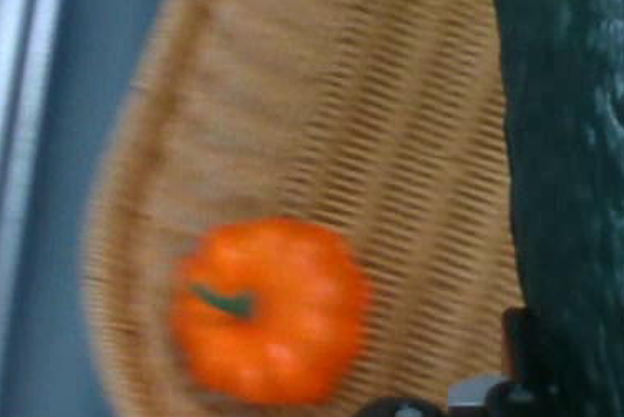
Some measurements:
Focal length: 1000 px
- In a Cartesian frame with y pointing up over the image, would subtracting the y of the pumpkin from the y of the cucumber give a negative or positive number?
- positive
- Would tapping the cucumber from the left move it closer to the middle of the image?
- no
- Panning which way, right or left, would carry the cucumber out of view before it ever reaches the centre?
- left
- If this picture were rotated 90 degrees counterclockwise, which of the cucumber or the pumpkin would be further left?
- the cucumber
